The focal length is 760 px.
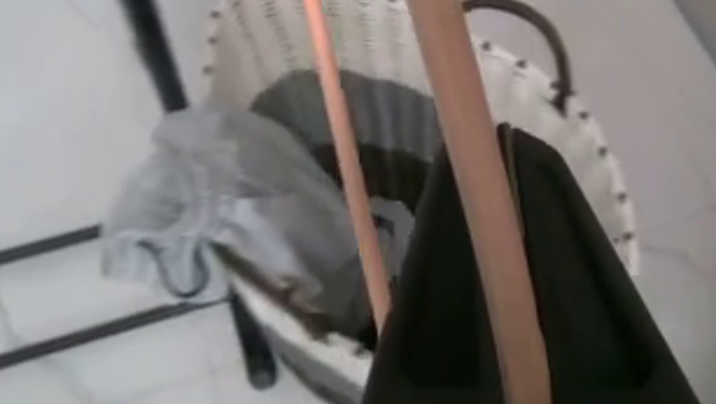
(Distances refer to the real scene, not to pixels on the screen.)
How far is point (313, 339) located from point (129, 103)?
717 mm

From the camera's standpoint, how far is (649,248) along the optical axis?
1.15 metres

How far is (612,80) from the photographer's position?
126.2cm

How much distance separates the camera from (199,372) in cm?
105.8

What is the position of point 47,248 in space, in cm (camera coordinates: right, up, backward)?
(-43.4, -6.5, -110.6)

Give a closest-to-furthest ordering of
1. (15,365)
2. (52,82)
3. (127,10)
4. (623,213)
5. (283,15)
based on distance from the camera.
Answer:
(127,10), (623,213), (283,15), (15,365), (52,82)

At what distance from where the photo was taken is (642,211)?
1.17 m

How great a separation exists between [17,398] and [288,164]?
0.57 m

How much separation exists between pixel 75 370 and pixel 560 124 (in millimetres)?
731

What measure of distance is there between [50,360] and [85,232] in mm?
181

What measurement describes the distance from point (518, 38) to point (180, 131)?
31.68 inches

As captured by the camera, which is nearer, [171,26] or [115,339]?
[115,339]

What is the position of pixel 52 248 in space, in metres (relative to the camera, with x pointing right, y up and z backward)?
(-0.428, -0.065, -1.107)

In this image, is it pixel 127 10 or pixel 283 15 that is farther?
pixel 283 15

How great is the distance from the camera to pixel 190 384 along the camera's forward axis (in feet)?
3.46

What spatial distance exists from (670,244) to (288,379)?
0.62 metres

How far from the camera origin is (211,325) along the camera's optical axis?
108.3 centimetres

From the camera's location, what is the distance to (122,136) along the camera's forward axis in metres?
1.18

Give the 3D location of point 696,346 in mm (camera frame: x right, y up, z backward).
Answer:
(507, -217, -1084)

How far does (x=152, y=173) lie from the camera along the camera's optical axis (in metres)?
0.60

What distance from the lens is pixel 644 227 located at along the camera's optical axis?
115.7cm

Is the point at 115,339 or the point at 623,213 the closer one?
the point at 623,213

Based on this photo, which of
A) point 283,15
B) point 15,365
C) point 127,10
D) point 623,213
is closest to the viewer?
point 127,10
